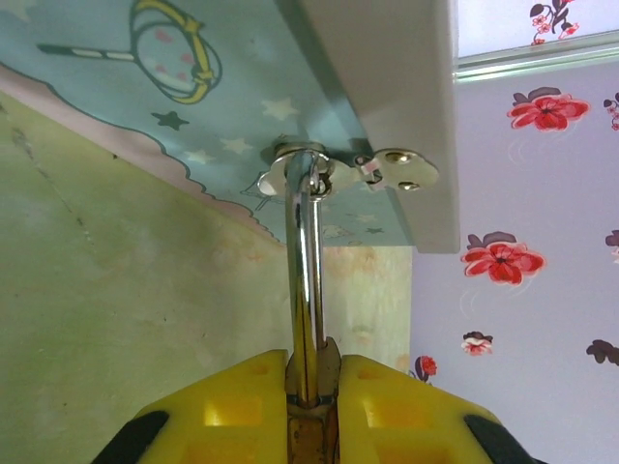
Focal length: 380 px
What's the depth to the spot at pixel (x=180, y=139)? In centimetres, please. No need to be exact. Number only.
8

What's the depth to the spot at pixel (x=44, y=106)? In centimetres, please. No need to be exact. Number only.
7

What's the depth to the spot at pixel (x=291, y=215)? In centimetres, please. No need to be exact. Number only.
7

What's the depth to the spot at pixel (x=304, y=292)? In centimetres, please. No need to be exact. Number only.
7

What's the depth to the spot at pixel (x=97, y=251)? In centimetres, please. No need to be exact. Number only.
8

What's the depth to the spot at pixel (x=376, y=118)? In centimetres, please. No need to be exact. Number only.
6

